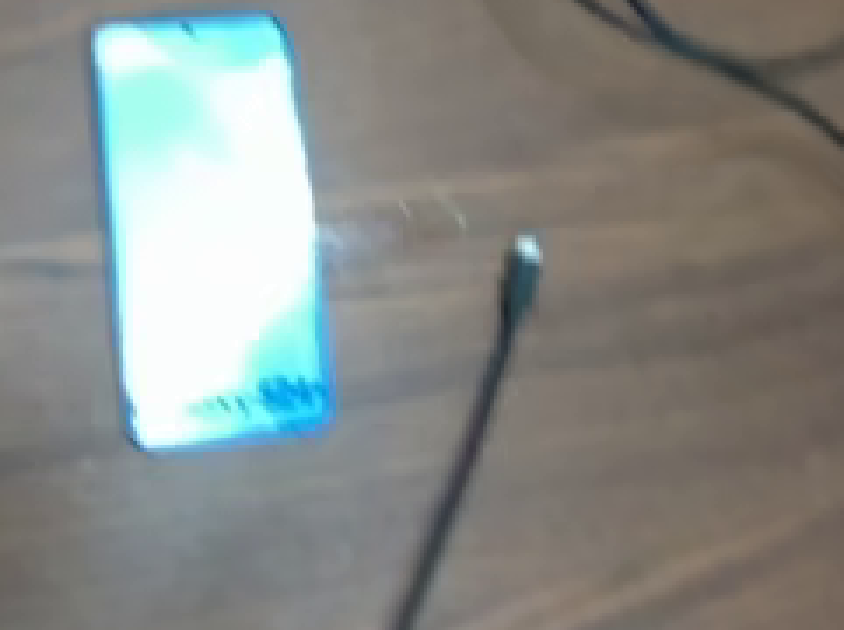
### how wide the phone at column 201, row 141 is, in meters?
About 0.077 m

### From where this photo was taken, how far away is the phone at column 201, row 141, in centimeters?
About 43.1 cm

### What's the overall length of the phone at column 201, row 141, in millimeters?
About 161 mm

